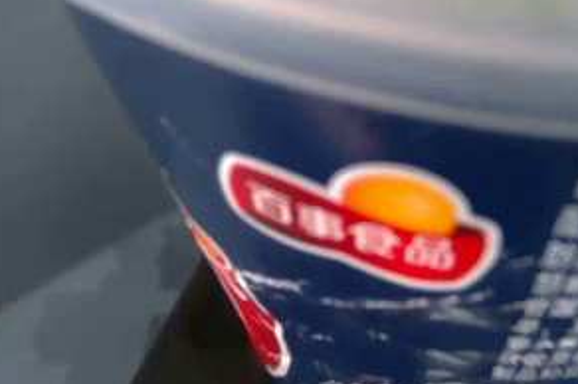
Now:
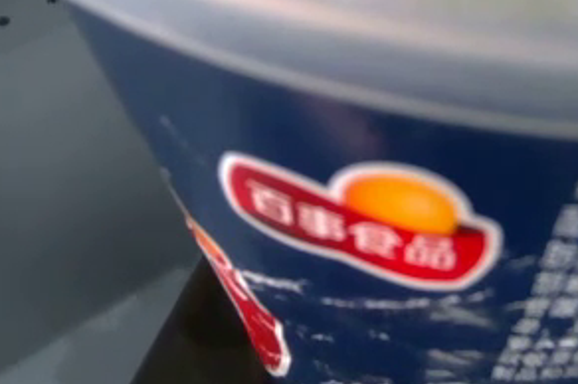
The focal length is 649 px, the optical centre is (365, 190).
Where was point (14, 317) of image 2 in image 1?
out of view
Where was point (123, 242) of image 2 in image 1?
[104, 190]
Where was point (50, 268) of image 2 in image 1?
[25, 216]
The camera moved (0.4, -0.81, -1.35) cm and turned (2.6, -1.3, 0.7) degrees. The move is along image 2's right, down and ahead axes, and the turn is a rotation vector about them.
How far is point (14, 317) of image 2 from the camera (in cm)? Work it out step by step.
Match in image 1: out of view, so can't triangulate
Estimated depth ≈ 22.8 cm
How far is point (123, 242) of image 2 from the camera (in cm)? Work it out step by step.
Match in image 1: (104, 190)
Lens distortion: small
Corrected for the turn = (104, 190) rotated by (-2.6, 1.3, -0.7) degrees = (121, 222)
Shift in y = 222 - 242 = -20 px
Pixels from centre = 222 - 190 = 32 px
Depth = (focal length * move down - pixels from centre * move ahead) / shift = (649 * (-0.81) - 32 * (-1.35)) / (-20) = (-525.69 - (-43.2)) / (-20) = -482.49 / (-20) = 24.1 cm
